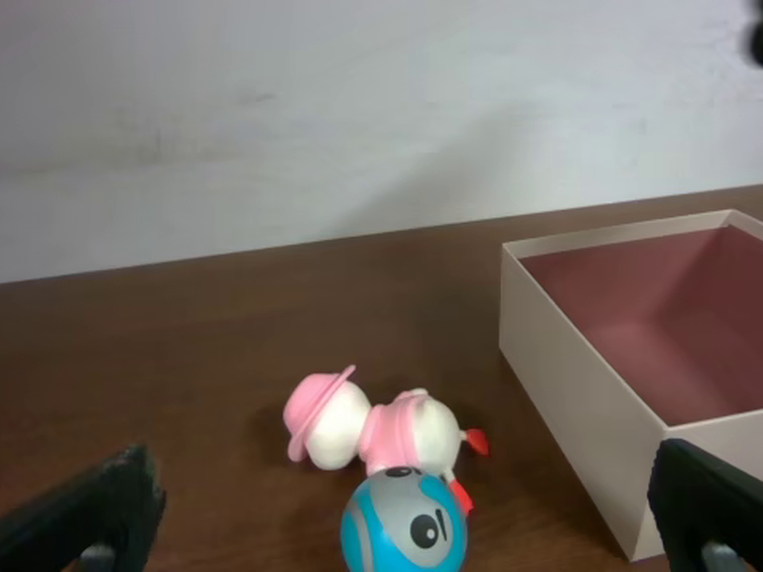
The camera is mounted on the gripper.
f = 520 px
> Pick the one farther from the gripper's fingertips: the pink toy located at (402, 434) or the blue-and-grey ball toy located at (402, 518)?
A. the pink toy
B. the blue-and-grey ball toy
A
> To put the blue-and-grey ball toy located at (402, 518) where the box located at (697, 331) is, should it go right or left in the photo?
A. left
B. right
B
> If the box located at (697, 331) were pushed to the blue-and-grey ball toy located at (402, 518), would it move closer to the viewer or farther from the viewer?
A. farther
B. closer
B
